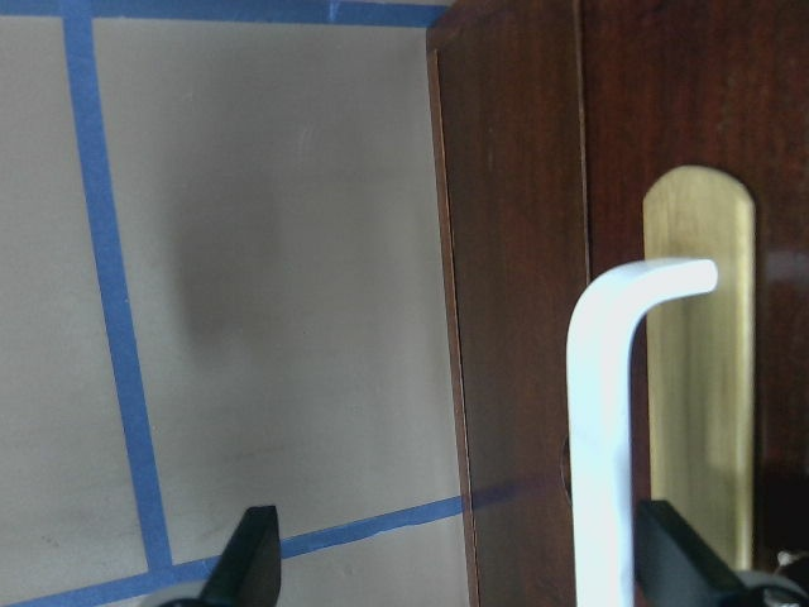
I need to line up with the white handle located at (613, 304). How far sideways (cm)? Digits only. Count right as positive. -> 3.2
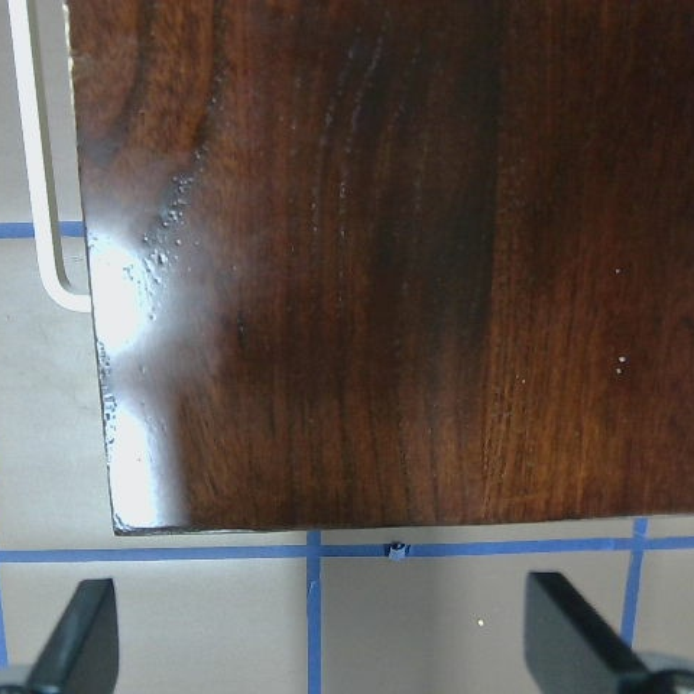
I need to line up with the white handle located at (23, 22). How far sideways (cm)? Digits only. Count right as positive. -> -11.0
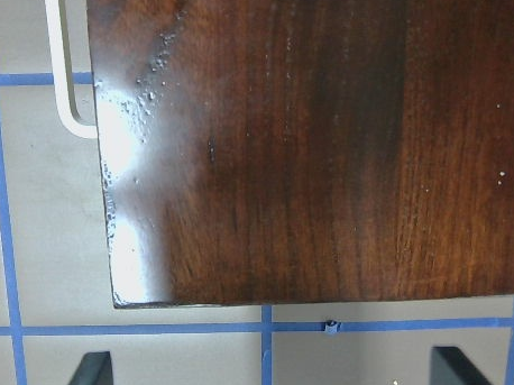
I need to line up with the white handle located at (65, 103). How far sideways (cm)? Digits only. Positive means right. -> -10.5
